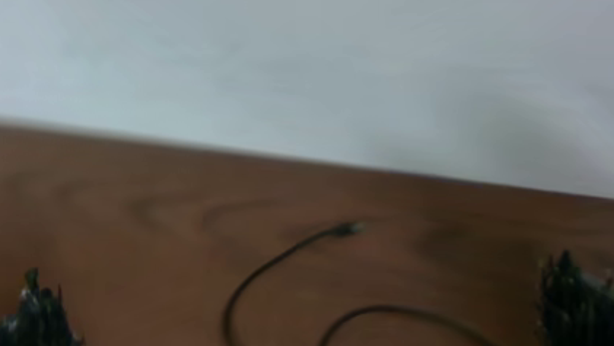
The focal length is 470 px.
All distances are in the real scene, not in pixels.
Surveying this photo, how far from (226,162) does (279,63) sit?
0.572 ft

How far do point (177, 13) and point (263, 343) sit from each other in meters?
0.33

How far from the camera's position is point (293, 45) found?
0.46m

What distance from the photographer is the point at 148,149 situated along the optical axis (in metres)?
0.63

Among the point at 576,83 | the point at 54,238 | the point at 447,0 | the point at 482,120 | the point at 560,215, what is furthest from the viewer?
the point at 54,238

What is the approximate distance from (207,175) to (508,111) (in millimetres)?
350

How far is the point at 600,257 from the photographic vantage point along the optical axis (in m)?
0.47

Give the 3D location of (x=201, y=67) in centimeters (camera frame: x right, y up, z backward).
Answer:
(-11.5, 11.5, -50.8)

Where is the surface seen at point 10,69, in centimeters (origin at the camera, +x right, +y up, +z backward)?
(-38.1, 13.3, -58.8)

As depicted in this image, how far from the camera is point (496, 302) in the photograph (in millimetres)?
455

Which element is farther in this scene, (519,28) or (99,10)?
(99,10)

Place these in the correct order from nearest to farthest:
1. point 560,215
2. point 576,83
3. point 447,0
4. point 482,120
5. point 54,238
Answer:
point 447,0 < point 576,83 < point 482,120 < point 560,215 < point 54,238

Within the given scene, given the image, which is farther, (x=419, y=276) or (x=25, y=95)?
(x=25, y=95)

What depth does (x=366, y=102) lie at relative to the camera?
48.9 centimetres

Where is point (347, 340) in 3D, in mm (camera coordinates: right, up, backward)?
(37, -155, -445)

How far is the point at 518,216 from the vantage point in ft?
1.68

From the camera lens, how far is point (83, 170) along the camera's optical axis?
618mm

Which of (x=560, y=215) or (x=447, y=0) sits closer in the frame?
(x=447, y=0)

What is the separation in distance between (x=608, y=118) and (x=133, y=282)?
0.49 metres

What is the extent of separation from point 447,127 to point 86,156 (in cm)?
46.8

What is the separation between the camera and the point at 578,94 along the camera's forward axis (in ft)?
1.39

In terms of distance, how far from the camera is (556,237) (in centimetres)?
49.2

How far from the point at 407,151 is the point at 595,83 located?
0.19 meters
